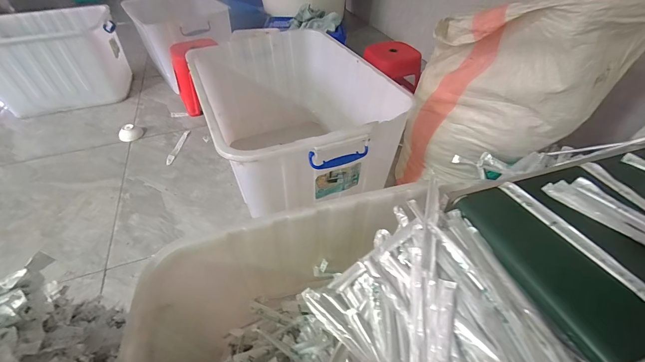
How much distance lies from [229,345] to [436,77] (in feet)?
3.352

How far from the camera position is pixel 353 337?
1.739ft

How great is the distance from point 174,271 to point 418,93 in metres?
0.929

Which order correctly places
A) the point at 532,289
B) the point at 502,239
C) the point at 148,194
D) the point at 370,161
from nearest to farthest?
the point at 532,289 → the point at 502,239 → the point at 370,161 → the point at 148,194

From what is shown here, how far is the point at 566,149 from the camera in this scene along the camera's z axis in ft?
2.788

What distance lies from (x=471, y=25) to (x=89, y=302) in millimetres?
1040

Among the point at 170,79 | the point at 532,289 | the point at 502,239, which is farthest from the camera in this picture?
the point at 170,79

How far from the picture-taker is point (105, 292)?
1001 millimetres

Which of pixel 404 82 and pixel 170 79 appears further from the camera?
pixel 170 79

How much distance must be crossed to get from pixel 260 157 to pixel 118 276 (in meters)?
0.757

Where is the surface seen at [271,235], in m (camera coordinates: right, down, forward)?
(-0.112, 0.119, 0.642)

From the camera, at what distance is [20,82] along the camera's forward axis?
145.0cm

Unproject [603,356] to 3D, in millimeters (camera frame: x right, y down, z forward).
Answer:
(374, 234, 390)

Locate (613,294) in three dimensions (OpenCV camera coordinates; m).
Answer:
(0.434, 0.170, 0.438)

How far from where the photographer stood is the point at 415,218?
63.4 centimetres

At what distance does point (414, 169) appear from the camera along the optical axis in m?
1.146

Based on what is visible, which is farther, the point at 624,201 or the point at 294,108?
the point at 294,108

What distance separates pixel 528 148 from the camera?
849 millimetres

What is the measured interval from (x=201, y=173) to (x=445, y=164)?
1.017 m

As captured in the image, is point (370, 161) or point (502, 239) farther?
point (370, 161)

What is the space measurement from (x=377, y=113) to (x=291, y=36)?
22.13 inches

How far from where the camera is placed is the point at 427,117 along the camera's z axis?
1.005 meters

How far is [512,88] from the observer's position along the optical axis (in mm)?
747
